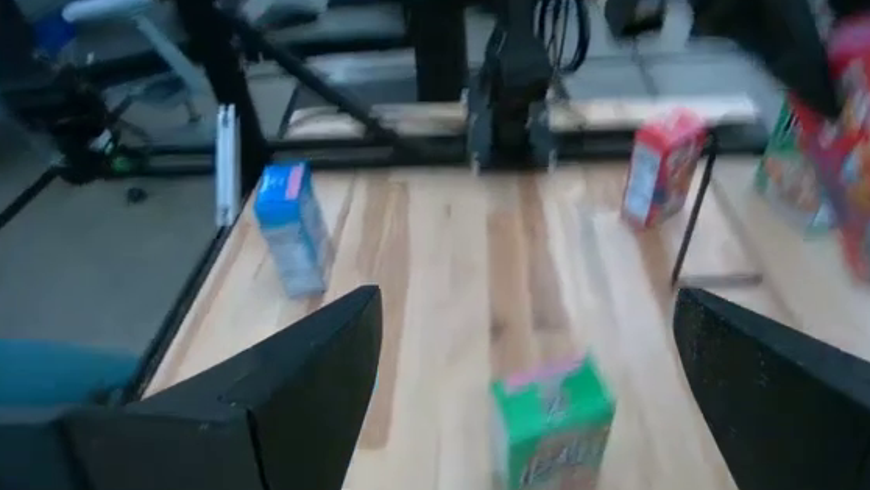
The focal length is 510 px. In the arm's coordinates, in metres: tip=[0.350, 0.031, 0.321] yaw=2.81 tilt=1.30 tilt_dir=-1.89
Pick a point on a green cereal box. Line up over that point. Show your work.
Green cereal box: pixel (555, 418)
Spot straight below the gripper: below the picture
Gap right in the picture ≈ 0.025 m
Gap up in the picture ≈ 0.102 m
Picture right, in the arm's axes = (cos(yaw), sin(yaw)) = (cos(2.81), sin(2.81)) = (-0.946, 0.326)
Picture up, in the arm's axes = (-sin(yaw), cos(yaw)) = (-0.326, -0.946)
Move = gap right * picture right + gap up * picture up = 0.025 * (-0.946, 0.326) + 0.102 * (-0.326, -0.946) = (-0.057, -0.088) m
New position = tip + move = (0.350, 0.031) + (-0.057, -0.088) = (0.293, -0.057) m
Length of the move = sqrt((-0.057)^2 + (-0.088)^2) = 0.105 m
Lined up to begin with (within 0.02 m)? 0.105 >= 0.02, so no
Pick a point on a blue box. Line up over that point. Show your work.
Blue box: pixel (292, 227)
Spot straight below the gripper: below the picture
Gap right in the picture ≈ -0.207 m
Gap up in the picture ≈ 0.315 m
Picture right, in the arm's axes = (cos(yaw), sin(yaw)) = (cos(2.81), sin(2.81)) = (-0.946, 0.326)
Picture up, in the arm's axes = (-sin(yaw), cos(yaw)) = (-0.326, -0.946)
Move = gap right * picture right + gap up * picture up = -0.207 * (-0.946, 0.326) + 0.315 * (-0.326, -0.946) = (0.093, -0.365) m
New position = tip + move = (0.350, 0.031) + (0.093, -0.365) = (0.443, -0.334) m
Length of the move = sqrt(0.093^2 + (-0.365)^2) = 0.377 m
Lined up to begin with (within 0.02 m)? 0.377 >= 0.02, so no
